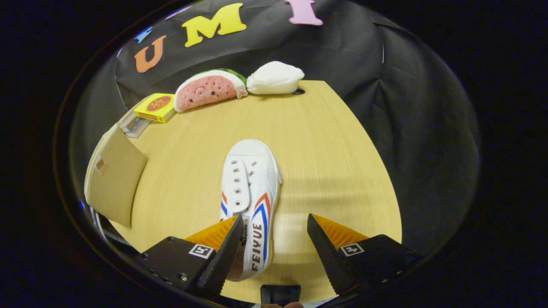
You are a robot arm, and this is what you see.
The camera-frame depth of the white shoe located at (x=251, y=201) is 16 centimeters.
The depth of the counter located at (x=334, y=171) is 22 centimeters.
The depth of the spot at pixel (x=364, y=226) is 14 centimeters.
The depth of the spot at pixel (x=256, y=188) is 17 centimeters.
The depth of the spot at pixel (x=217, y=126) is 33 centimeters.
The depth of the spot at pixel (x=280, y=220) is 17 centimeters.
